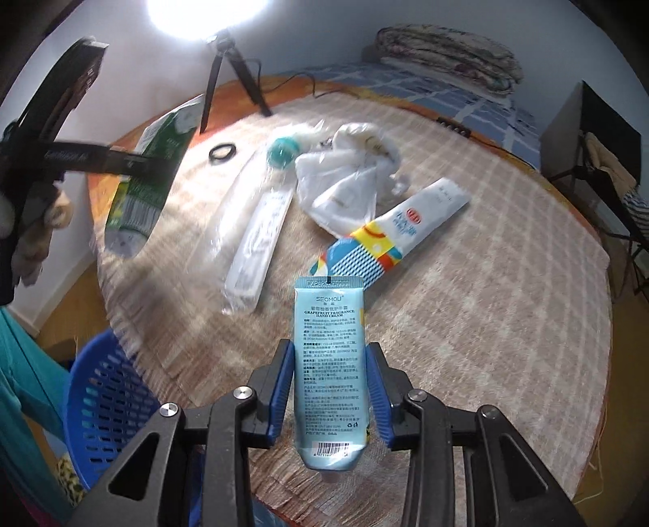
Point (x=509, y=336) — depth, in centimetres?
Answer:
16.6
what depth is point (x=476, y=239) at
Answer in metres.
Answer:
0.217
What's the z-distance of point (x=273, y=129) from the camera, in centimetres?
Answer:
32.8
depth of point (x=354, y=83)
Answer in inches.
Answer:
23.8
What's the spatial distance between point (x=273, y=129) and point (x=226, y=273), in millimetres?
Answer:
265
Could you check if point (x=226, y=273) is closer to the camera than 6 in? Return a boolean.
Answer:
false
